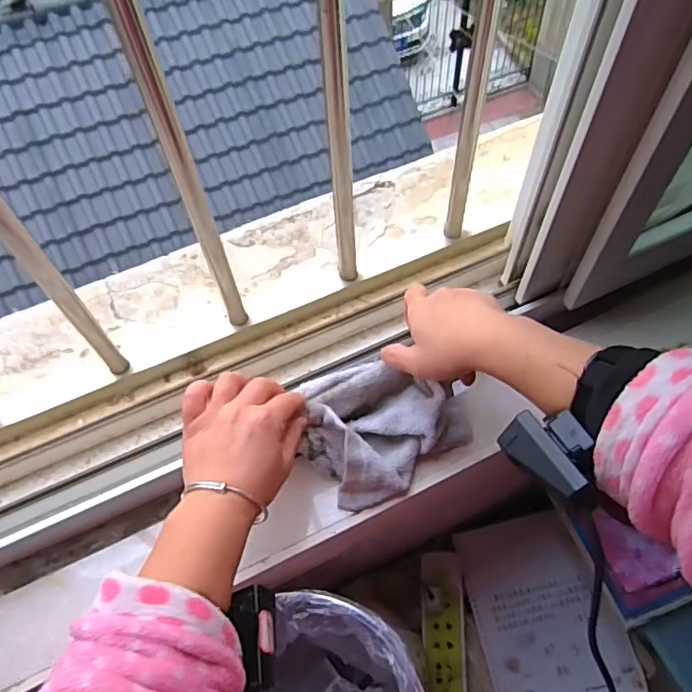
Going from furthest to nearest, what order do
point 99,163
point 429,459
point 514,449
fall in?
point 429,459
point 99,163
point 514,449

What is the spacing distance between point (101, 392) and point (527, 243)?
1.429 feet

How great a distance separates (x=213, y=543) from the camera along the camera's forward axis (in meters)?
0.36

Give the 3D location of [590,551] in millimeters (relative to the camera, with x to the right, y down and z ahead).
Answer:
(309, 258, 665)

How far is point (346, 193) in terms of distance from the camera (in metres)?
0.54

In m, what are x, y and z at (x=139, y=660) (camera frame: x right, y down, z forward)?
(-0.109, 0.167, 0.284)

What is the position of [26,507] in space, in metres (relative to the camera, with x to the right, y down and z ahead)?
(-0.283, 0.146, 0.506)

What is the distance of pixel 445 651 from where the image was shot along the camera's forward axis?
2.219ft

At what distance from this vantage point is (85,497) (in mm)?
513

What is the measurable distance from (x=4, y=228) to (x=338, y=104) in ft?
0.84

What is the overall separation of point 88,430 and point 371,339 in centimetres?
27.8

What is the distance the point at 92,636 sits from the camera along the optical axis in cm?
29.4

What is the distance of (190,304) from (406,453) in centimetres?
30.1

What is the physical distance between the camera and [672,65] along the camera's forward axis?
37.9cm

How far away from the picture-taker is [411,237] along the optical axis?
680 mm

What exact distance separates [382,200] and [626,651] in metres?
0.64

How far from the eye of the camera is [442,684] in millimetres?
657

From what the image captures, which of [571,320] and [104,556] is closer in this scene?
[104,556]

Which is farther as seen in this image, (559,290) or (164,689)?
(559,290)

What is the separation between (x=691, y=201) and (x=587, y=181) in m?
0.18

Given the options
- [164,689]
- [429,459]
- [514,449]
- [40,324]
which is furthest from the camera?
[40,324]

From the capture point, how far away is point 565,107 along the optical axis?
16.67 inches

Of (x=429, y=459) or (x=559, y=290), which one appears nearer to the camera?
(x=429, y=459)
